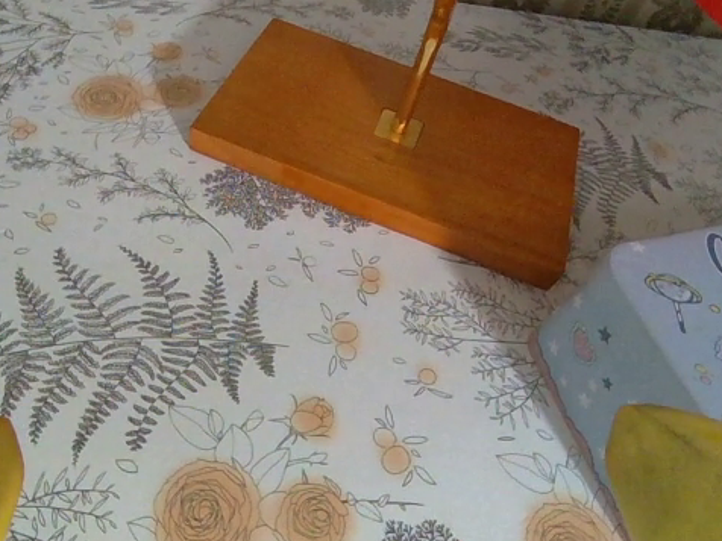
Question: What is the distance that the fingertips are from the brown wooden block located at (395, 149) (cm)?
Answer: That's about 25.9 cm.

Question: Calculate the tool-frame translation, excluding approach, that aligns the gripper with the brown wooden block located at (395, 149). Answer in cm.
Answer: Shift 5.1 cm to the right and 3.6 cm down.

